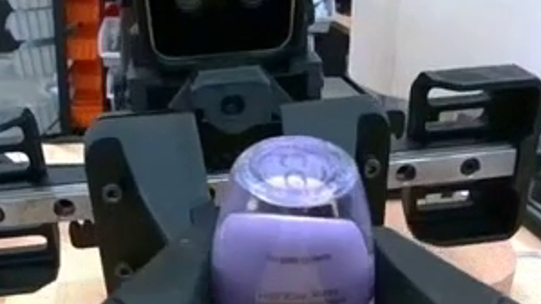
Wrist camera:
distance from camera to pixel (274,55) in millimeters?
=> 183 mm
What's the distance to pixel (93,156) from the camera position in millimeters?
=> 144 mm
distance camera pixel (111,172)
[millimeters]
=> 146 mm
From the camera, how far is pixel (380,17) in millimeters?
=> 393 mm
